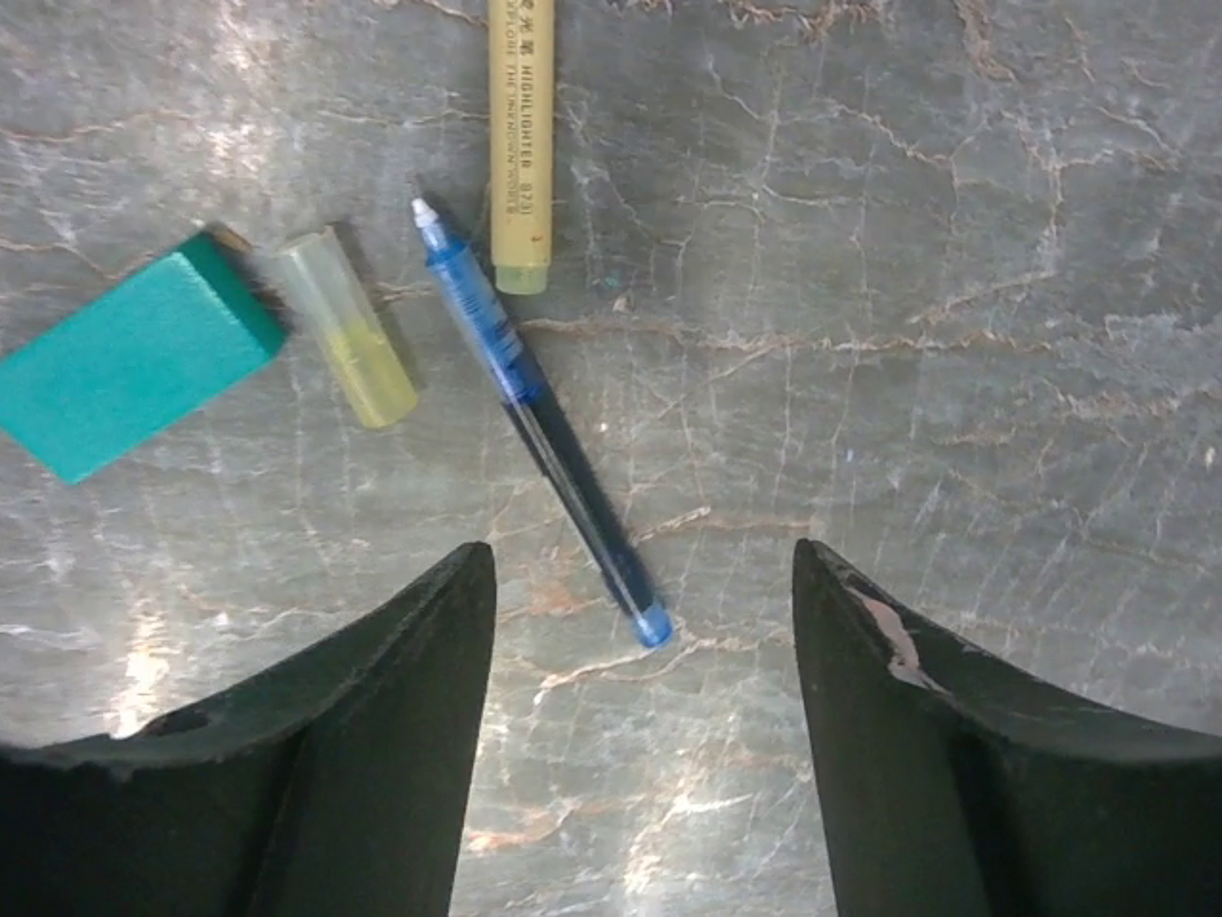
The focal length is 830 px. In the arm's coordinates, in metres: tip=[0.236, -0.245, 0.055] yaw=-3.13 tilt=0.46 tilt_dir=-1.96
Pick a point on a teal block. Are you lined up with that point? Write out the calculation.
Teal block: at (125, 358)
Where the gripper would land: (603, 453)
Gap right in the image ≈ -0.088 m
Gap up in the image ≈ 0.034 m
Image right, in the arm's axes = (cos(yaw), sin(yaw)) = (cos(-3.13), sin(-3.13)) = (-1.000, -0.012)
Image up, in the arm's axes = (-sin(yaw), cos(yaw)) = (0.012, -1.000)
Move = gap right * image right + gap up * image up = -0.088 * (-1.000, -0.012) + 0.034 * (0.012, -1.000) = (0.088, -0.033) m
Target = tip + move = (0.236, -0.245) + (0.088, -0.033) = (0.324, -0.278) m
Length of the move = sqrt(0.088^2 + (-0.033)^2) = 0.094 m
Lined up (within 0.02 m)? 0.094 >= 0.02, so no
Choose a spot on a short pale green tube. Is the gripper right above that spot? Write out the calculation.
Short pale green tube: at (340, 325)
Where the gripper would land: (603, 453)
Gap right in the image ≈ -0.051 m
Gap up in the image ≈ 0.037 m
Image right, in the arm's axes = (cos(yaw), sin(yaw)) = (cos(-3.13), sin(-3.13)) = (-1.000, -0.012)
Image up, in the arm's axes = (-sin(yaw), cos(yaw)) = (0.012, -1.000)
Move = gap right * image right + gap up * image up = -0.051 * (-1.000, -0.012) + 0.037 * (0.012, -1.000) = (0.051, -0.036) m
Target = tip + move = (0.236, -0.245) + (0.051, -0.036) = (0.287, -0.281) m
Length of the move = sqrt(0.051^2 + (-0.036)^2) = 0.062 m
Lined up (within 0.02 m)? 0.062 >= 0.02, so no
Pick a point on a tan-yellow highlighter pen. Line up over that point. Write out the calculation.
Tan-yellow highlighter pen: at (520, 134)
Where the gripper would land: (603, 453)
Gap right in the image ≈ -0.014 m
Gap up in the image ≈ 0.069 m
Image right, in the arm's axes = (cos(yaw), sin(yaw)) = (cos(-3.13), sin(-3.13)) = (-1.000, -0.012)
Image up, in the arm's axes = (-sin(yaw), cos(yaw)) = (0.012, -1.000)
Move = gap right * image right + gap up * image up = -0.014 * (-1.000, -0.012) + 0.069 * (0.012, -1.000) = (0.015, -0.069) m
Target = tip + move = (0.236, -0.245) + (0.015, -0.069) = (0.251, -0.314) m
Length of the move = sqrt(0.015^2 + (-0.069)^2) = 0.071 m
Lined up before moving (within 0.02 m)? 0.071 >= 0.02, so no
